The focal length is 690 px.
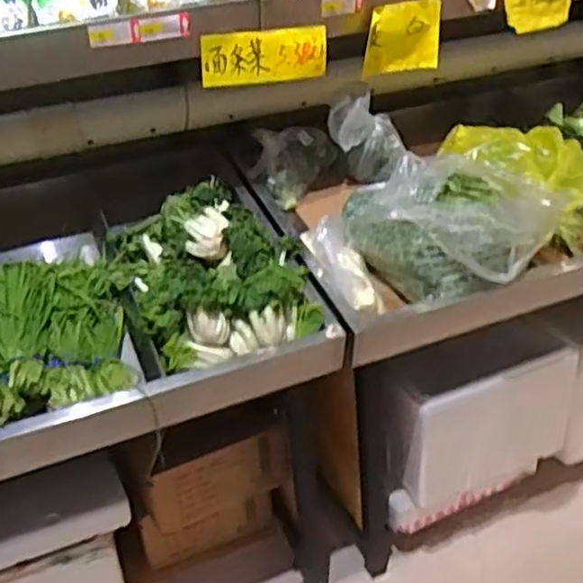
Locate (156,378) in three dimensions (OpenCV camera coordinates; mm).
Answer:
(-236, 151, 1206)

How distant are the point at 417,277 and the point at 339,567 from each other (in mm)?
787

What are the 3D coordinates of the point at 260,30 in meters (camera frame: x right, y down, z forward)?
(-0.057, -0.478, 1.250)

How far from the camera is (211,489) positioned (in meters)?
1.525

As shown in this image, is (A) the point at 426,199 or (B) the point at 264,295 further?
(A) the point at 426,199

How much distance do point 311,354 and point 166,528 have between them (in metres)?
0.566

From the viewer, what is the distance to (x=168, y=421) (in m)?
1.208

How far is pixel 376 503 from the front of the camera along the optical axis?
1603 millimetres

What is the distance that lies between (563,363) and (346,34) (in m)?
0.890

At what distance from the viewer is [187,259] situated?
1.314m

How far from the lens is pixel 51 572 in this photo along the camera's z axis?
1382mm

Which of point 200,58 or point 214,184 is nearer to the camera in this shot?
point 200,58

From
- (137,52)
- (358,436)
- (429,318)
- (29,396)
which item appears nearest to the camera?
(29,396)

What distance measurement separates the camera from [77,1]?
1.184 metres

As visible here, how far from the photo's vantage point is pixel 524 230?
128.8 centimetres

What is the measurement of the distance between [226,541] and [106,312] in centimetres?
67.2

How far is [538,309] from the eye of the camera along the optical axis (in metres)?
1.477

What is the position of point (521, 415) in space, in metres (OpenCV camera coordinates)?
(0.530, 0.285, 1.611)

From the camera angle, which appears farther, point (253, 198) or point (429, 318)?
point (253, 198)

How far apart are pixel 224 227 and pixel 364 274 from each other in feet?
0.914

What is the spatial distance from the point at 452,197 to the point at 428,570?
35.77 inches

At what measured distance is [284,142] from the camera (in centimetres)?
154.5

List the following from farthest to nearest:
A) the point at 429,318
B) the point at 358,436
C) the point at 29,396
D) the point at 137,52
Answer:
the point at 358,436
the point at 429,318
the point at 137,52
the point at 29,396
